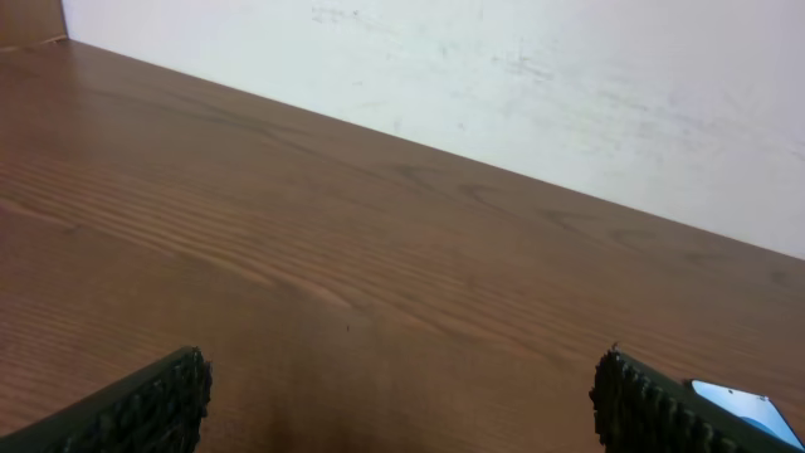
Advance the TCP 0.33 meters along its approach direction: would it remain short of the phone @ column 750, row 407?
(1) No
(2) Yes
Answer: 1
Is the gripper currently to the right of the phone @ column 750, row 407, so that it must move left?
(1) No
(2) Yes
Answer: 1
